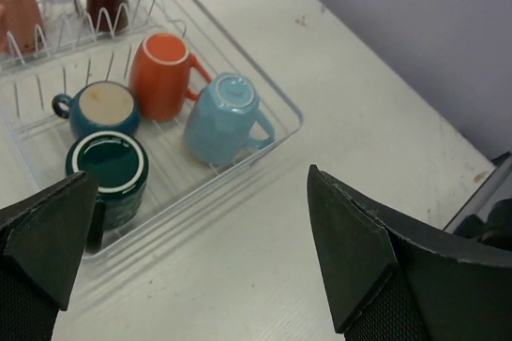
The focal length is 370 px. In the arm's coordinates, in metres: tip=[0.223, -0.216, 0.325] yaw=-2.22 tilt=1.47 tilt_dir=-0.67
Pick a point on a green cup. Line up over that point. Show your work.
Green cup: at (111, 155)
Spot straight below the gripper: (142, 319)
Error right in the picture ≈ -0.054 m
Error up in the picture ≈ 0.132 m
Picture right, in the arm's axes = (cos(yaw), sin(yaw)) = (cos(-2.22), sin(-2.22)) = (-0.605, -0.797)
Picture up, in the arm's axes = (-sin(yaw), cos(yaw)) = (0.797, -0.605)
Move = error right * picture right + error up * picture up = -0.054 * (-0.605, -0.797) + 0.132 * (0.797, -0.605) = (0.138, -0.037) m
Goal = tip + move = (0.223, -0.216) + (0.138, -0.037) = (0.361, -0.253) m
Length of the move = sqrt(0.138^2 + (-0.037)^2) = 0.143 m
Lined up already (within 0.02 m)? 0.143 >= 0.02, so no
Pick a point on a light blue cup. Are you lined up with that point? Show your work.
Light blue cup: at (225, 112)
Spot straight below the gripper: (142, 319)
Error right in the picture ≈ 0.062 m
Error up in the picture ≈ 0.191 m
Picture right, in the arm's axes = (cos(yaw), sin(yaw)) = (cos(-2.22), sin(-2.22)) = (-0.605, -0.797)
Picture up, in the arm's axes = (-sin(yaw), cos(yaw)) = (0.797, -0.605)
Move = error right * picture right + error up * picture up = 0.062 * (-0.605, -0.797) + 0.191 * (0.797, -0.605) = (0.115, -0.165) m
Goal = tip + move = (0.223, -0.216) + (0.115, -0.165) = (0.338, -0.381) m
Length of the move = sqrt(0.115^2 + (-0.165)^2) = 0.201 m
Lined up (within 0.02 m)? 0.201 >= 0.02, so no
